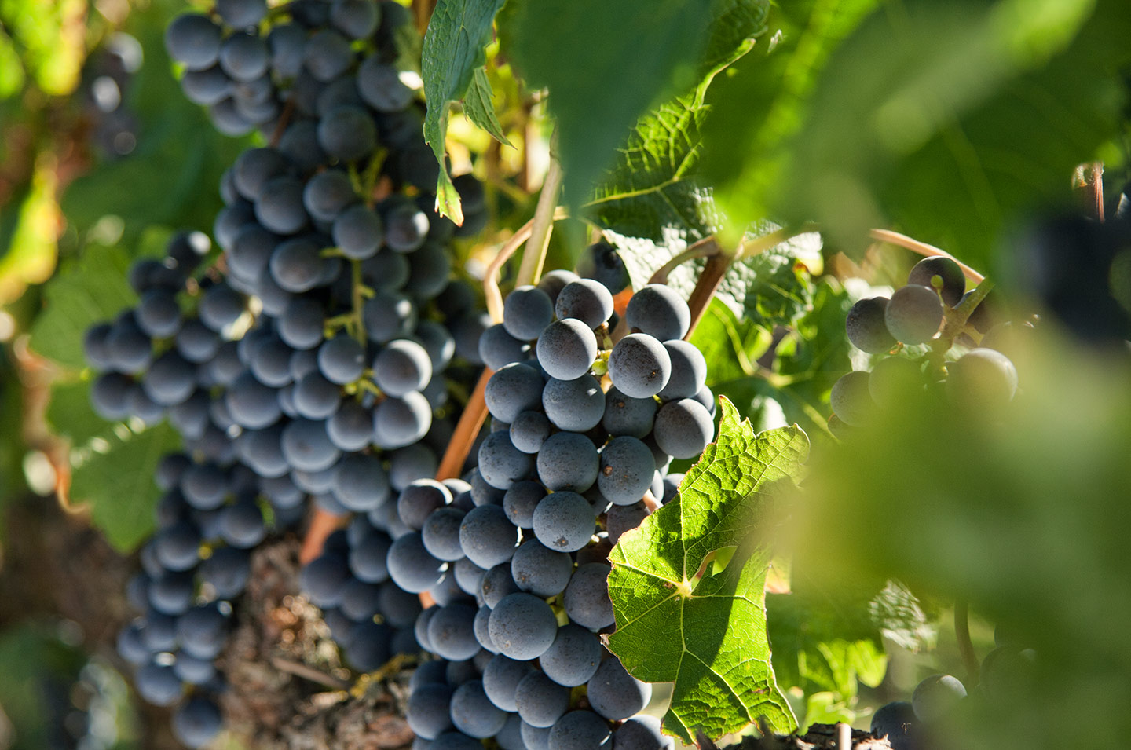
(1) Find the depth of the single grape @ (982, 379). Tell me briefly.
Solution: 0.180 m.
(2) What distance separates the green grape leaf @ (702, 595) from the camera? Tell me briefly.
Solution: About 0.210 m.
(3) How wide should I open the fingers to get around the single grape @ (982, 379)? Tell me briefly.
Solution: Maybe 0.013 m.
